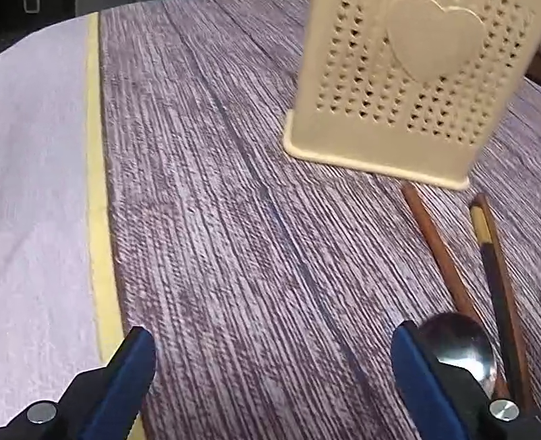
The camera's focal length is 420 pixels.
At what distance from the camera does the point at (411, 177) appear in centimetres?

about 25.9 cm

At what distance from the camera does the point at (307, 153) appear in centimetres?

about 25.7 cm

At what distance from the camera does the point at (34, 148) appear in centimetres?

about 22.9 cm

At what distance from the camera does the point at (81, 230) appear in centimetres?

about 18.9 cm

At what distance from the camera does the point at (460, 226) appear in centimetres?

about 23.5 cm

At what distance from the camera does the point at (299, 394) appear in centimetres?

about 14.8 cm

